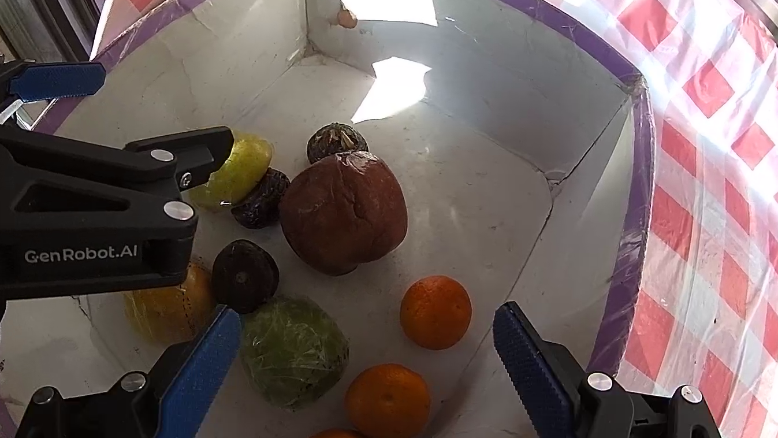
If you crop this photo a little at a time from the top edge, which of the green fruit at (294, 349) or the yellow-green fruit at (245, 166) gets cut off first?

the yellow-green fruit

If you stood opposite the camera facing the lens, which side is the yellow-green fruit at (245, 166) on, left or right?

right

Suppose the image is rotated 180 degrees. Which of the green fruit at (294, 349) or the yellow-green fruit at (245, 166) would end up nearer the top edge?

the green fruit

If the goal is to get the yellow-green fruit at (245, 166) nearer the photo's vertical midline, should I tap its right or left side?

left

